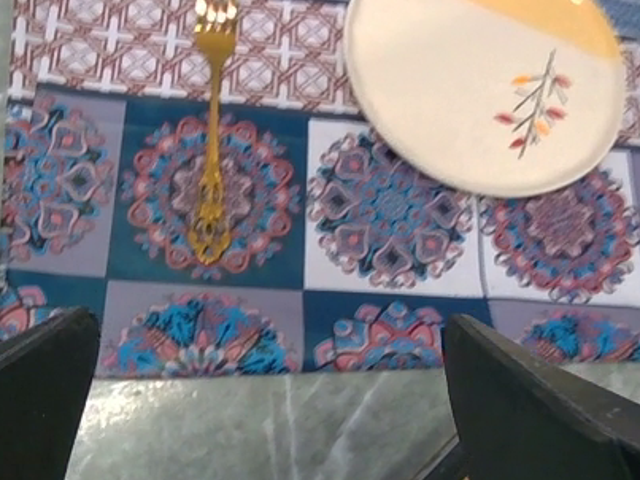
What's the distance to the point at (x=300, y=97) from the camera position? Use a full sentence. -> Judging by eye, the point at (x=300, y=97) is 16.4in from the camera.
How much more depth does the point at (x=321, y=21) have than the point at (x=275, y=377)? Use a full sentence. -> The depth gap between the point at (x=275, y=377) and the farther point at (x=321, y=21) is 2.9in.
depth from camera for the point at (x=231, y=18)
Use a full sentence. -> The distance between the camera and the point at (x=231, y=18) comes out to 16.6in.
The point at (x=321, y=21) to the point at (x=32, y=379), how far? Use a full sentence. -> The point at (x=321, y=21) and the point at (x=32, y=379) sit about 14.7in from each other.
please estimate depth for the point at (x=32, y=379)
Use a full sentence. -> The scene depth at the point at (x=32, y=379) is 4.4in.
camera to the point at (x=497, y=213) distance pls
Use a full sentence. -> The distance between the lens and the point at (x=497, y=213) is 16.5in.
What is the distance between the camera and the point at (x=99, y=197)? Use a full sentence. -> Seen from the camera, the point at (x=99, y=197) lies at a depth of 14.6in.
